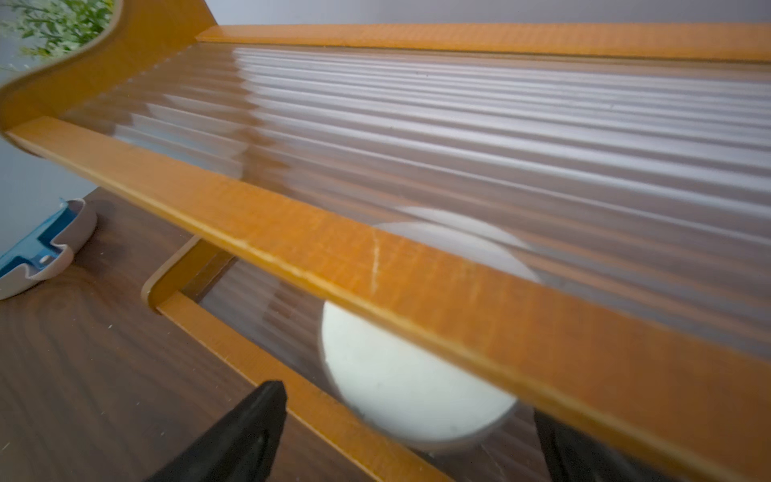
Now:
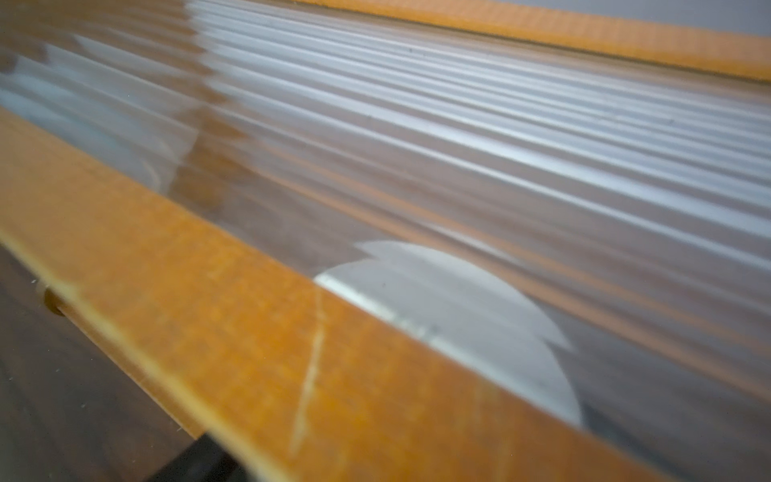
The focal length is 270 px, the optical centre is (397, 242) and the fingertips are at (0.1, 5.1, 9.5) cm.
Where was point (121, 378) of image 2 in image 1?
[190, 406]
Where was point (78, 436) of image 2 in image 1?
[162, 460]
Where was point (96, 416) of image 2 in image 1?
[173, 442]
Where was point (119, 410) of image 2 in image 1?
[191, 435]
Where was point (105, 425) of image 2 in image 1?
[181, 449]
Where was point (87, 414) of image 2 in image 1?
[166, 440]
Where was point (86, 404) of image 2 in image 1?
[164, 432]
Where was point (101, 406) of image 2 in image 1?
[177, 434]
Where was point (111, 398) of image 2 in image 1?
[183, 425]
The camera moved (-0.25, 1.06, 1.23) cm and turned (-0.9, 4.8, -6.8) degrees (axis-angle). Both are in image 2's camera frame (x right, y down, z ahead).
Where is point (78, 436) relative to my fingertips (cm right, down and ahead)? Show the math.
Match in image 1: (162, 460)
Lens distortion: small
Corrected for the turn = (162, 460) rotated by (0.9, -4.8, 6.8) degrees = (96, 439)
Parallax in x = 96 − 78 = 18 px
Pixels from centre = 96 − 397 = -301 px
Depth = (focal length × move right − pixels from centre × move ahead) ÷ parallax = (270 × (-0.25) − (-301) × 1.23) ÷ 18 = (-67.5 − (-370.23)) ÷ 18 = 302.73 ÷ 18 = 16.8 cm
Right of the camera ≈ -19.9 cm
Down from the camera ≈ 11.2 cm
Offset = (right, down, depth) − fingertips = (-19.9, 11.2, 16.8) − (0.1, 5.1, 9.5) = (-20.0, 6.1, 7.3) cm
Is that point where the fingertips would close? no
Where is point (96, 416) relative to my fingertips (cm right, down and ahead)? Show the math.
Match in image 1: (173, 442)
Lens distortion: small, but non-square pixels can throw off triangulation
Estimated depth ≈ 17.4 cm
Right of the camera ≈ -19.5 cm
Down from the camera ≈ 10.4 cm
Offset = (right, down, depth) − fingertips = (-19.5, 10.4, 17.4) − (0.1, 5.1, 9.5) = (-19.6, 5.3, 7.9) cm
Is that point where the fingertips would close? no
